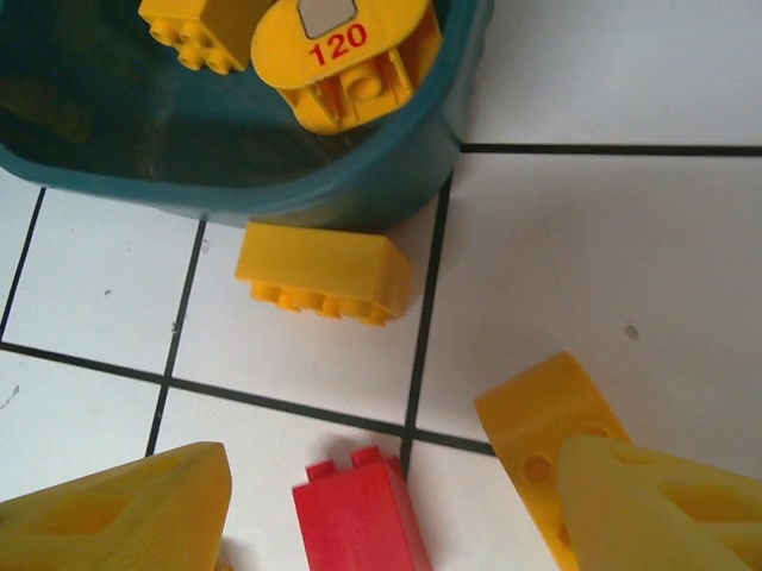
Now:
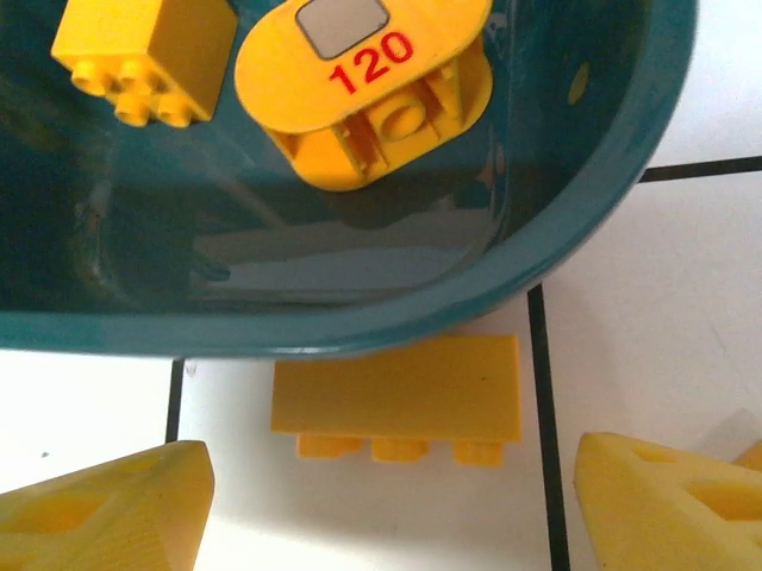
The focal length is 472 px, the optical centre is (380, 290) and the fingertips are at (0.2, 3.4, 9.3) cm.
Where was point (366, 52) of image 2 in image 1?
[336, 37]
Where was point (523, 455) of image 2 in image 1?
[404, 329]
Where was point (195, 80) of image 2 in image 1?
[233, 41]
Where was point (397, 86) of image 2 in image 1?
[352, 63]
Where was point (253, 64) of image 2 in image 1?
[264, 36]
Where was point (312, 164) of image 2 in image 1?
[305, 113]
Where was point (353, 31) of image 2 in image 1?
[331, 20]
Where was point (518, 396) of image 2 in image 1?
[393, 277]
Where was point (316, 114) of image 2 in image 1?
[297, 77]
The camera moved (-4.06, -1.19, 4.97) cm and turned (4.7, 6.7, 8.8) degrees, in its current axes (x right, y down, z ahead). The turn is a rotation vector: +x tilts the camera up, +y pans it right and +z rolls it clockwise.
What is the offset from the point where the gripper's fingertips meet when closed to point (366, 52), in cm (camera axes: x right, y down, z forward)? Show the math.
Match in image 1: (336, 37)
Lens distortion: small
Without the rotation = (336, 37) rotated by (-4.7, -6.7, -8.8) degrees = (247, 93)
Disparity in x = 247 - 366 = -119 px
Pixels from centre = 247 - 380 = -133 px
Depth = (focal length * move right - pixels from centre * move ahead) / disparity = (472 * (-4.06) - (-133) * 4.97) / (-119) = (-1916.32 - (-661.01)) / (-119) = -1255.31 / (-119) = 10.5 cm
Right of the camera = (x - centre x) * depth / focal length = (366 - 380) * 10.5 / 472 = -0.3 cm
Down from the camera = (y - centre y) * depth / focal length = (52 - 290) * 10.5 / 472 = -5.3 cm
From the fingertips = (right, down, depth) - fingertips = (-0.3, -5.3, 10.5) - (0.2, 3.4, 9.3) = (-0.5, -8.7, 1.2) cm
Between the fingers? no
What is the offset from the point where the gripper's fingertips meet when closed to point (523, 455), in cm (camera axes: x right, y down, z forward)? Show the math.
Match in image 1: (404, 329)
Lens distortion: small
Without the rotation = (404, 329) rotated by (-4.7, -6.7, -8.8) degrees = (358, 368)
Disparity in x = 358 - 523 = -165 px
Pixels from centre = 358 - 380 = -22 px
Depth = (focal length * move right - pixels from centre * move ahead) / disparity = (472 * (-4.06) - (-22) * 4.97) / (-165) = (-1916.32 - (-109.34)) / (-165) = -1806.98 / (-165) = 11.0 cm
Right of the camera = (x - centre x) * depth / focal length = (523 - 380) * 11.0 / 472 = 3.3 cm
Down from the camera = (y - centre y) * depth / focal length = (455 - 290) * 11.0 / 472 = 3.8 cm
From the fingertips = (right, down, depth) - fingertips = (3.3, 3.8, 11.0) - (0.2, 3.4, 9.3) = (3.1, 0.4, 1.7) cm
Between the fingers? maybe
